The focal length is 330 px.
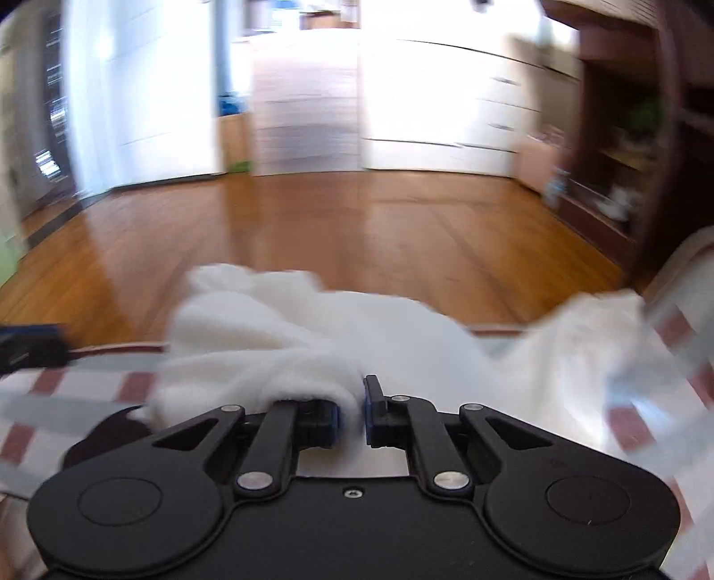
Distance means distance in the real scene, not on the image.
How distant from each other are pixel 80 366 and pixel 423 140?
4.186 ft

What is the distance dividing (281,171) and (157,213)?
1.715 ft

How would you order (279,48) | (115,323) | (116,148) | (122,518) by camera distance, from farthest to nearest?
(116,148) > (279,48) > (115,323) > (122,518)

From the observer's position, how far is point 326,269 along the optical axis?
0.588 metres

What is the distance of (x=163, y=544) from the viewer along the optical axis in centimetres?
3.5

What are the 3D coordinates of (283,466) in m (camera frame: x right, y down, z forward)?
(-0.014, 0.032, 0.062)

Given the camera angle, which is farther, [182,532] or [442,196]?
[442,196]

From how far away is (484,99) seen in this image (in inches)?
40.73

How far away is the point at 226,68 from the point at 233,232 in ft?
3.253

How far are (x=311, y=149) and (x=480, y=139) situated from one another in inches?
26.83

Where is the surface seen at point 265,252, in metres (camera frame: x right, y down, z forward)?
(-0.174, -0.118, 0.648)

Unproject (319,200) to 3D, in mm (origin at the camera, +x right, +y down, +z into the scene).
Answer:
(-91, -314, 910)

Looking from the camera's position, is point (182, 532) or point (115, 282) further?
point (115, 282)

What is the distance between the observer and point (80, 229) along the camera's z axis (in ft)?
3.013

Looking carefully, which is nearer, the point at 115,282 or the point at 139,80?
the point at 115,282

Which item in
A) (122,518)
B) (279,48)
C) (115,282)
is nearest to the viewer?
(122,518)

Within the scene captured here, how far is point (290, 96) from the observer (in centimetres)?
104.3

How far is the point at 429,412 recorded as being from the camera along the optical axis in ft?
0.293

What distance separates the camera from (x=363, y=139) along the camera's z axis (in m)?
1.151

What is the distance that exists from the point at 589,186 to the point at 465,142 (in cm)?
54.7

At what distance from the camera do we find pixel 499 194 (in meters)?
0.999

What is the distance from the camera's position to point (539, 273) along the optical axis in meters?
0.583
